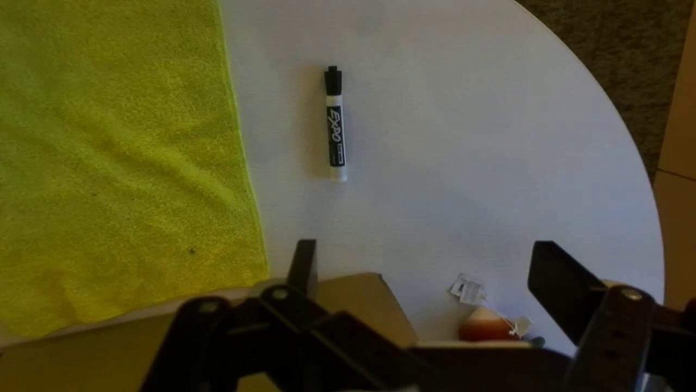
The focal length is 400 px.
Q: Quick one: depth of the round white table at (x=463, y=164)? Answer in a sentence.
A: Relative to the camera, the round white table at (x=463, y=164) sits at a depth of 48.9 centimetres.
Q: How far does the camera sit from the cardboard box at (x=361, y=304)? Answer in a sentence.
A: The distance from the camera to the cardboard box at (x=361, y=304) is 45.4 centimetres.
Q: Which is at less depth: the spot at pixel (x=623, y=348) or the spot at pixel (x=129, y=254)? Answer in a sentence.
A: Weighing the spot at pixel (x=623, y=348) against the spot at pixel (x=129, y=254) for camera distance, the nearer is the spot at pixel (x=623, y=348).
